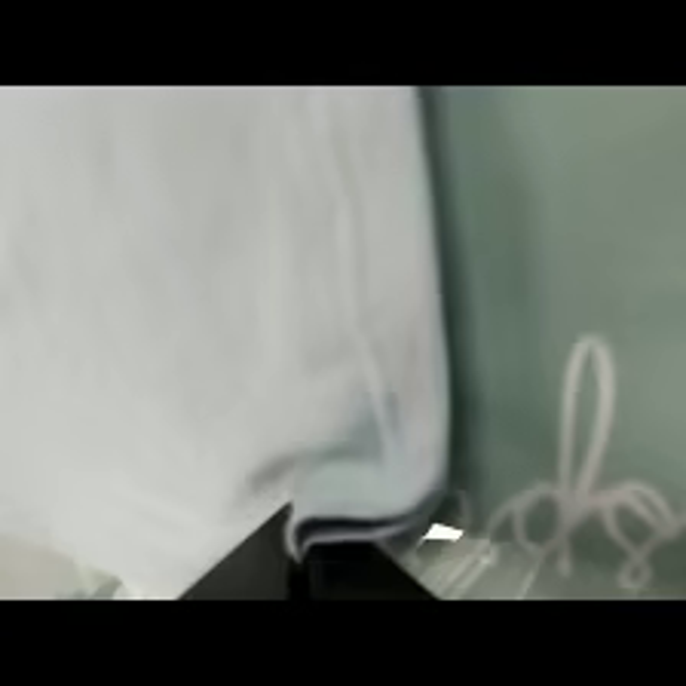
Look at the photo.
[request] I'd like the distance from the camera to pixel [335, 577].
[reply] about 5.7 inches
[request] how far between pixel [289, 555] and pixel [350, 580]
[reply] about 0.7 inches
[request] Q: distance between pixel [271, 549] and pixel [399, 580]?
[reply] about 1.2 inches
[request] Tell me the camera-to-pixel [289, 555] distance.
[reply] about 6.2 inches
